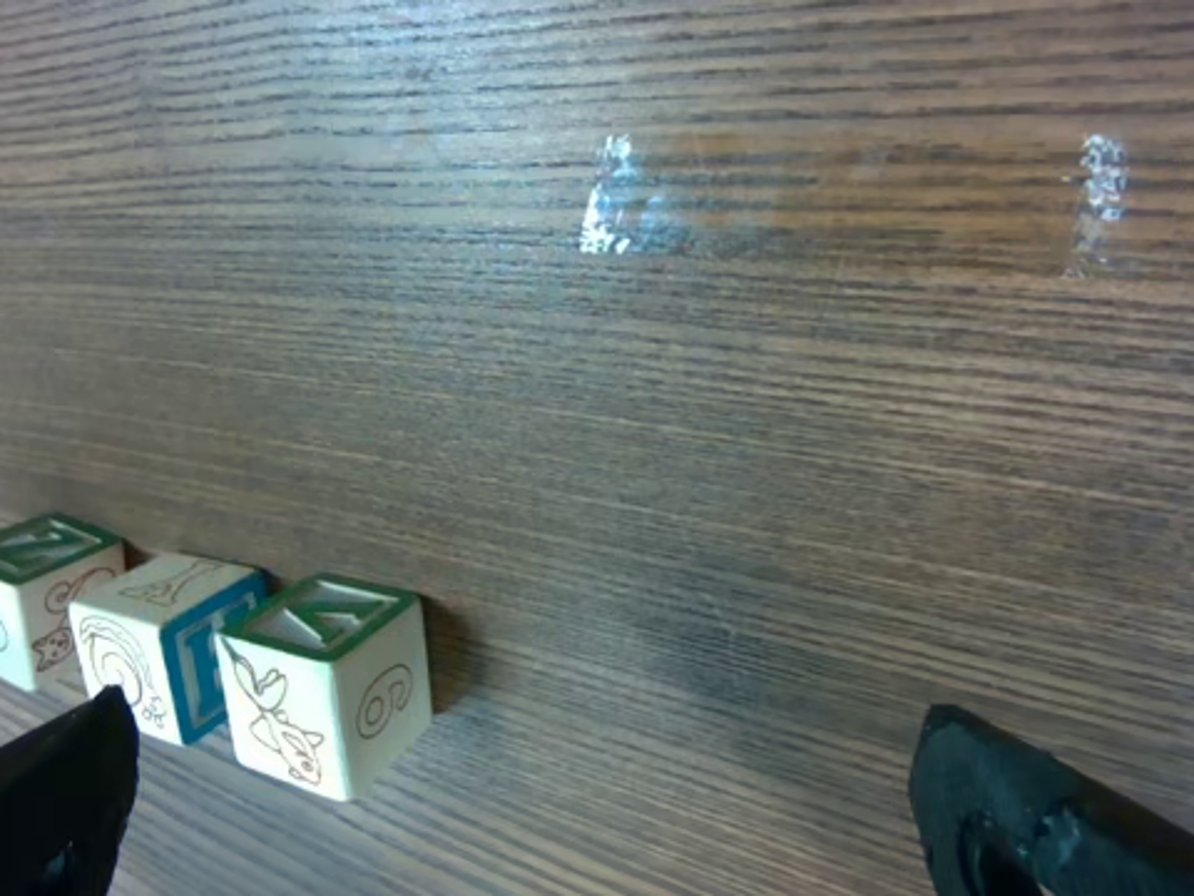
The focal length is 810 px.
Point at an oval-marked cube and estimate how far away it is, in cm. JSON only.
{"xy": [324, 683], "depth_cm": 14.4}
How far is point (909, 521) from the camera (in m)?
0.119
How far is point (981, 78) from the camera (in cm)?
10.0
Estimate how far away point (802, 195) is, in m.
0.113
